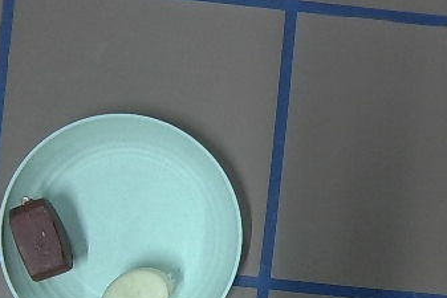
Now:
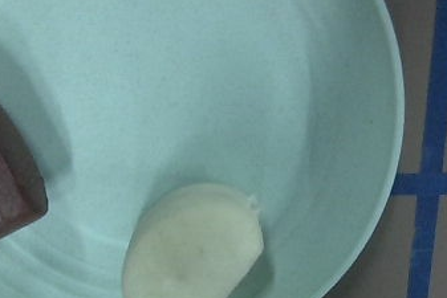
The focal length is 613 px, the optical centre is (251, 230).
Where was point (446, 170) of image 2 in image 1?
[272, 277]
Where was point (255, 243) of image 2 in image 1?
[165, 292]
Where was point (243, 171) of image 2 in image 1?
[169, 265]
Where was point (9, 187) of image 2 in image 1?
[58, 252]
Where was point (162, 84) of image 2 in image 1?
[136, 219]
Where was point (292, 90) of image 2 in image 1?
[196, 229]
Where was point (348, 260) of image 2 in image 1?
out of view
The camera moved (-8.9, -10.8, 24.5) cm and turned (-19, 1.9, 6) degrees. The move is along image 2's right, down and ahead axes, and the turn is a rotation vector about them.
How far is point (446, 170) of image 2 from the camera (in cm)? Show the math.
In image 1: (272, 277)
Lens distortion: small
With the camera's turn undone = (272, 277) rotated by (19, -1.9, -6) degrees = (246, 69)
Disparity in x = 246 - 446 = -200 px
Pixels from centre = 246 - 251 = -5 px
Depth = (focal length × move right - pixels from centre × move ahead) / disparity = (613 × (-8.9) - (-5) × 24.5) / (-200) = (-5455.7 - (-122.5)) / (-200) = -5333.2 / (-200) = 26.7 cm
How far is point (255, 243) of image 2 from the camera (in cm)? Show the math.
In image 1: (165, 292)
Lens distortion: small
With the camera's turn undone = (165, 292) rotated by (19, -1.9, -6) degrees = (138, 96)
Disparity in y = 96 - 243 = -147 px
Pixels from centre = 96 - 230 = -134 px
Depth = (focal length × move down - pixels from centre × move ahead) / disparity = (613 × (-10.8) - (-134) × 24.5) / (-147) = (-6620.4 - (-3283)) / (-147) = -3337.4 / (-147) = 22.7 cm
